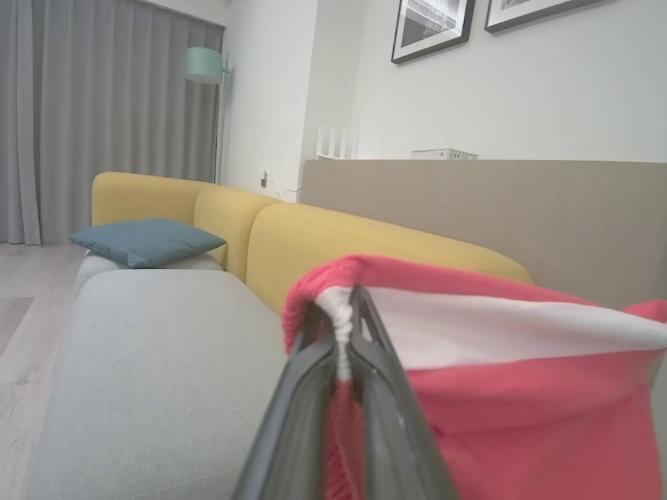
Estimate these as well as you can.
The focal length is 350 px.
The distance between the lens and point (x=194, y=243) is 5.3 feet.
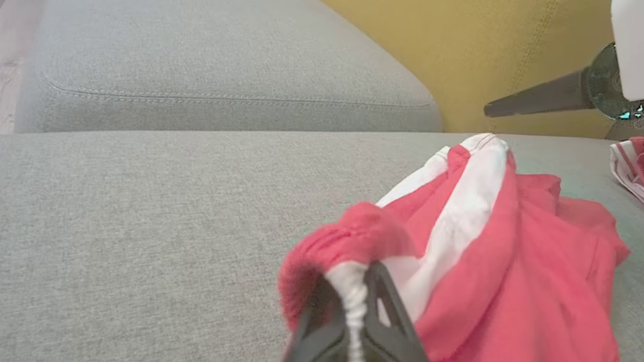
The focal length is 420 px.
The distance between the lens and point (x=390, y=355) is 0.2 feet.
